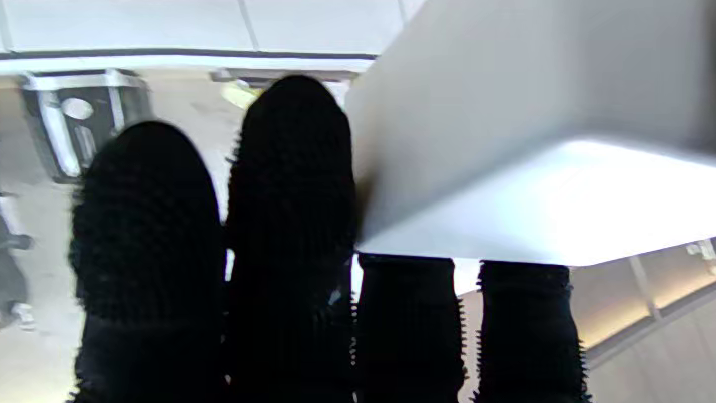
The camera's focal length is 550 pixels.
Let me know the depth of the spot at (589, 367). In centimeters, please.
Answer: 71.9 centimetres.
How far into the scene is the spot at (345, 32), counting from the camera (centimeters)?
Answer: 72.0 centimetres.
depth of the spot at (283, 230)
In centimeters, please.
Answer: 8.8 centimetres.
